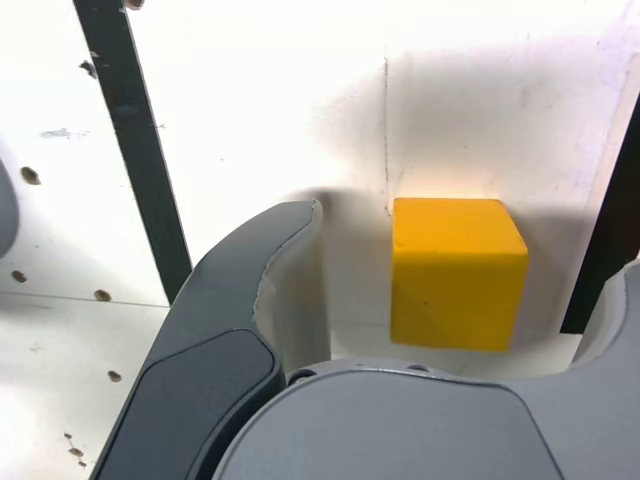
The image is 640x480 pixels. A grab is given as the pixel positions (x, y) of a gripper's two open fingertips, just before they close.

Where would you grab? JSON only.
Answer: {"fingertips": [[362, 253], [530, 257]]}

